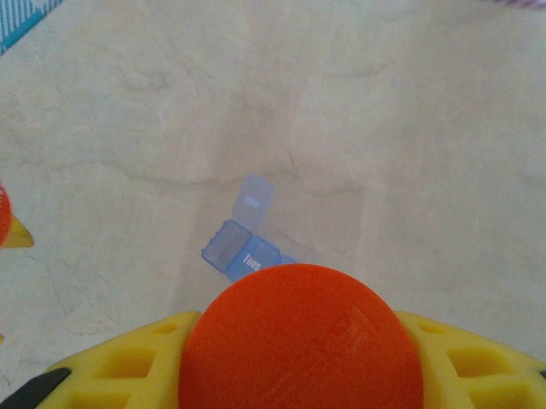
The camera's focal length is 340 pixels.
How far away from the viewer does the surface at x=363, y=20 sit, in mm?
Approximately 369 mm.

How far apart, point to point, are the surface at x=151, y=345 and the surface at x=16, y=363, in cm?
Estimated: 30.8 cm.

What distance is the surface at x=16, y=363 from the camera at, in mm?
286 mm or so.

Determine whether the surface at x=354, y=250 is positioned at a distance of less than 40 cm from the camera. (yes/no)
Yes

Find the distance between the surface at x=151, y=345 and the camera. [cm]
About 7.0 cm from the camera.

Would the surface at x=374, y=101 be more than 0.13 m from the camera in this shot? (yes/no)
Yes

